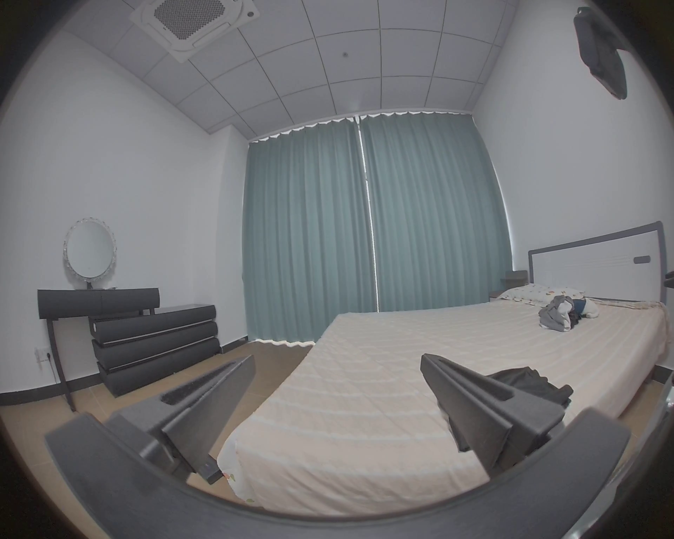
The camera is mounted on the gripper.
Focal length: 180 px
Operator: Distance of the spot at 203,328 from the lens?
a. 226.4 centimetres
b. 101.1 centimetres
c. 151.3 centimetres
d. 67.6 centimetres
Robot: c. 151.3 centimetres
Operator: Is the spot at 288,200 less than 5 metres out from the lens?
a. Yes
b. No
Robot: a. Yes
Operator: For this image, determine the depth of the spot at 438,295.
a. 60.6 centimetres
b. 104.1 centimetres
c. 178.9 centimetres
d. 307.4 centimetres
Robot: c. 178.9 centimetres
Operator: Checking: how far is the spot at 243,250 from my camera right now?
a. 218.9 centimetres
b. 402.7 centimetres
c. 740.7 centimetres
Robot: a. 218.9 centimetres
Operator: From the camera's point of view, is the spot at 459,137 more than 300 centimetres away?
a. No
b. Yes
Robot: a. No
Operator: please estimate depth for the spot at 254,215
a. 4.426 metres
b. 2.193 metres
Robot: b. 2.193 metres
